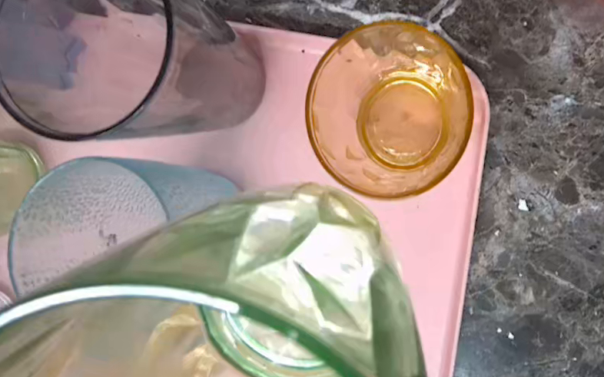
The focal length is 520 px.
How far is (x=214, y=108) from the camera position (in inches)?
11.84

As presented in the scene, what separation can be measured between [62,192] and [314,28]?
17.5cm

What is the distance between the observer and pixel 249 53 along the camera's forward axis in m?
0.337

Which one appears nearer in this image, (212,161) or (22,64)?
(22,64)

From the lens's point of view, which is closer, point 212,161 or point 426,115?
point 426,115

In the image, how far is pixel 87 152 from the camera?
0.401 metres

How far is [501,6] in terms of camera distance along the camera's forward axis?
317mm

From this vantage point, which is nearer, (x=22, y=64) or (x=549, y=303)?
(x=22, y=64)

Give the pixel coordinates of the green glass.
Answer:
[169, 362]

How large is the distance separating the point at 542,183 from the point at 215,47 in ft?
0.700

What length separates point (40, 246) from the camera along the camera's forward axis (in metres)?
0.278

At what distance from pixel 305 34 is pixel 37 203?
0.558 feet

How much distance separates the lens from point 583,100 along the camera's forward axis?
1.001 ft

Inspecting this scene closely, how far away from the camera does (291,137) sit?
1.178 ft

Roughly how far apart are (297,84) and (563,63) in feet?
0.589

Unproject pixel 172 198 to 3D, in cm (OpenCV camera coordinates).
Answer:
(-5.7, 0.3, 26.6)

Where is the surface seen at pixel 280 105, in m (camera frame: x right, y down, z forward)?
(-0.012, -0.053, 0.360)

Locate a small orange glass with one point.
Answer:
(388, 110)

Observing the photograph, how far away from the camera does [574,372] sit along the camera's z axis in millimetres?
317
